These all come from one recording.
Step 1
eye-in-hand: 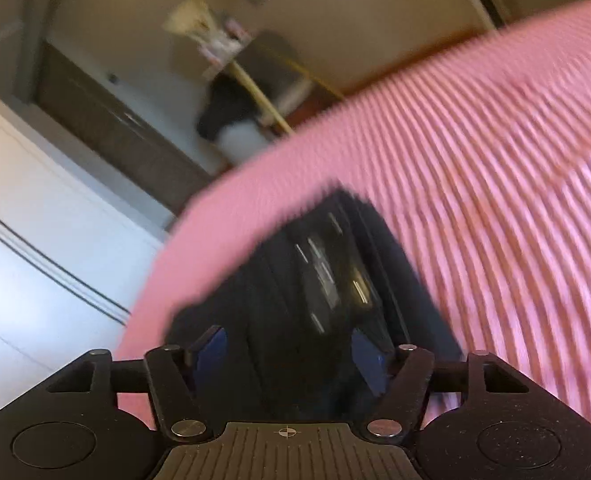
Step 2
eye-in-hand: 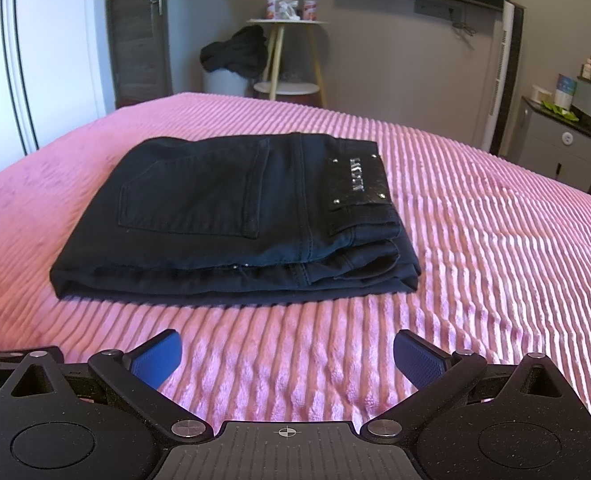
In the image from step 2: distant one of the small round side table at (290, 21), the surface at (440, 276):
the small round side table at (290, 21)
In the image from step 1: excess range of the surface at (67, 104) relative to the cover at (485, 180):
2.11 metres
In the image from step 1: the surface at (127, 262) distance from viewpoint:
1.51 metres
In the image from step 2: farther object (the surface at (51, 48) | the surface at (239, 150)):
the surface at (51, 48)
